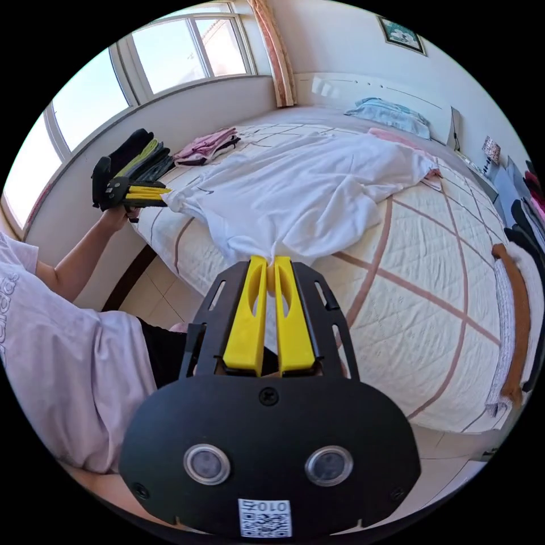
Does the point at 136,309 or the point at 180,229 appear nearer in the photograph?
the point at 180,229

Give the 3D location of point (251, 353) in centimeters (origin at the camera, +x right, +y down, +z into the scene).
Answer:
(-0.9, 3.2, 6.3)

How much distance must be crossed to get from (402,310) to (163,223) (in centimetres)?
55.9

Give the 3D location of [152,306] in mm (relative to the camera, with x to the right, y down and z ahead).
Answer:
(-896, 212, 975)

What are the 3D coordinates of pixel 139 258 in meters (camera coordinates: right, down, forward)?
(-1.180, -0.174, 1.109)

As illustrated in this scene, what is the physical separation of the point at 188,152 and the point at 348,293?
2.608 ft

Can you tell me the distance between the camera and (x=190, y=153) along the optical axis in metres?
0.503

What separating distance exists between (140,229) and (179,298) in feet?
1.964

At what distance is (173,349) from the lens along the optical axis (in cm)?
26.4

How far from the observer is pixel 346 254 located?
22.0 cm

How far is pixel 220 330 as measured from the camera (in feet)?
0.230

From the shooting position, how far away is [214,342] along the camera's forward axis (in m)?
0.066

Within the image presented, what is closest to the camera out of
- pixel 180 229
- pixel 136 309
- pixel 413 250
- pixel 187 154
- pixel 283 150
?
pixel 413 250

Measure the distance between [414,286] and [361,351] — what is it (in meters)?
0.123

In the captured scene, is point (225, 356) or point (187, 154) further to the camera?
point (187, 154)

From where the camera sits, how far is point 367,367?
6.47 inches

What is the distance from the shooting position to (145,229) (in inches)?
17.25

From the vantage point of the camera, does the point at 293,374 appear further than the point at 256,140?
No

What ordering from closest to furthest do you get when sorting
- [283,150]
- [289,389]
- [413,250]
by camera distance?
[289,389], [413,250], [283,150]

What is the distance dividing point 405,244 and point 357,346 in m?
0.185

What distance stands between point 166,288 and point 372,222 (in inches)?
49.63

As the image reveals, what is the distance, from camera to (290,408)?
42 mm

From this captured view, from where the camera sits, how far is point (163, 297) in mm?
992
